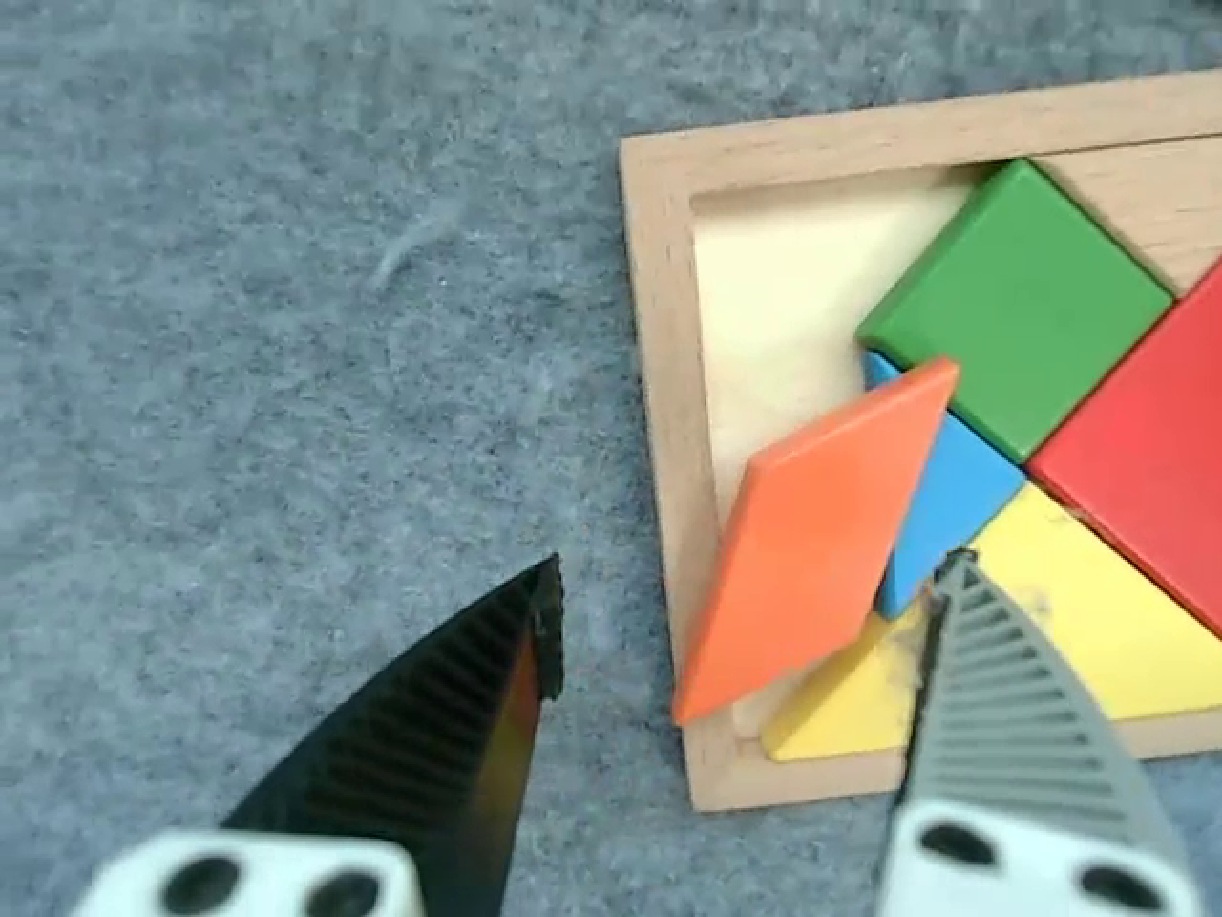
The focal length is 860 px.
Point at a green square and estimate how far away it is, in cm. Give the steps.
Pixel: (1012, 295)
Edge pixels: (936, 240), (1093, 389)
Size in pixels = √((1093 − 936)² + (389 − 240)²) = 216 px
Real size ≈ 3.5 cm
Distance = focal length × real size ÷ size in pixels = 860 × 3.5 ÷ 216 = 13.9 cm
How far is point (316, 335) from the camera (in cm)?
14.4
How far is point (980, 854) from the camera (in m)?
0.073
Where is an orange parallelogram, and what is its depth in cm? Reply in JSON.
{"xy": [812, 537], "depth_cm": 14.0}
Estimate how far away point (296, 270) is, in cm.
14.2
